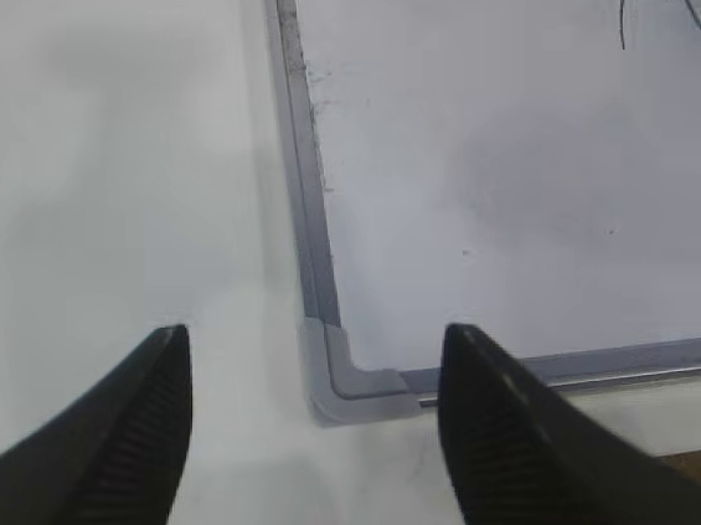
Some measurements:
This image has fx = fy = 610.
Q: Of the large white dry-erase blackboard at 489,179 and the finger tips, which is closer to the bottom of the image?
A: the finger tips
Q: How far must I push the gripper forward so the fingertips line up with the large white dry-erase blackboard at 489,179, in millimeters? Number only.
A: 202
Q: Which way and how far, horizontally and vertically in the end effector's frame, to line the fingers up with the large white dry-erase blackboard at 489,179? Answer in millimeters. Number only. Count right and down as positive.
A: [+93, +28]
